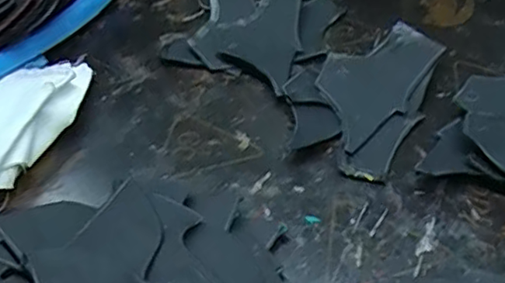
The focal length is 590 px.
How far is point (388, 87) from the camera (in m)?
0.512
